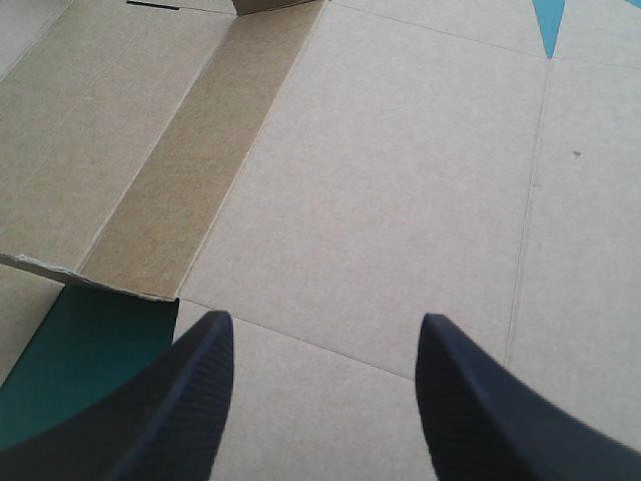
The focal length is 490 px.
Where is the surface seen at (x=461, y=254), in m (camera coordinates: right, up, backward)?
(0.087, -0.023, -0.303)

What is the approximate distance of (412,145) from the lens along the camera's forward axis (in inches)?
13.79

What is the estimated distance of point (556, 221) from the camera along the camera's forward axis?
1.022ft

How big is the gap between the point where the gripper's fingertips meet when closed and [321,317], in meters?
0.162

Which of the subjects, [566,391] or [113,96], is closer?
[566,391]

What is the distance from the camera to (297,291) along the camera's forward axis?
0.952ft

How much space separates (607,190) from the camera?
320mm

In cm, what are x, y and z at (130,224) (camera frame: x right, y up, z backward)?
(-12.8, -0.5, -33.8)

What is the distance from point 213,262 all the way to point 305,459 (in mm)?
120

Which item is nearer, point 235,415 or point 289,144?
point 235,415

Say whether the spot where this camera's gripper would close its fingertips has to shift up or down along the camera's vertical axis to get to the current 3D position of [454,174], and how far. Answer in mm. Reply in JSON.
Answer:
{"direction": "up", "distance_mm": 61}

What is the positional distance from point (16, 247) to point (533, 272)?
341 millimetres

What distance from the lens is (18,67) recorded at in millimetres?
453

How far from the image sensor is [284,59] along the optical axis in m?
0.409

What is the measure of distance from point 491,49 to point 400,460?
31.0 cm

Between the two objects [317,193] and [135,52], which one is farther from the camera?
[135,52]

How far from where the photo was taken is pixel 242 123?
36.5cm

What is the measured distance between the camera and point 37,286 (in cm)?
32.8

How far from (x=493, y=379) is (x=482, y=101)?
0.315 m

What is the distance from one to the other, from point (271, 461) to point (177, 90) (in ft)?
0.972

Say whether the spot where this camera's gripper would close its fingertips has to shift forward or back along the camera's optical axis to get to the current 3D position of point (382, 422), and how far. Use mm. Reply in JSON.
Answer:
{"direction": "forward", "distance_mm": 131}

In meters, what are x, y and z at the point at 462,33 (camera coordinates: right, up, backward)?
(0.117, 0.150, -0.408)

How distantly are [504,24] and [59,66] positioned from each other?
387mm

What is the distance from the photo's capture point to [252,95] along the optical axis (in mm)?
385

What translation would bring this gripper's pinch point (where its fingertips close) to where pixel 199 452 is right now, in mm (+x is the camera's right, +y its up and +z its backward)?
(-24, -13, 27)
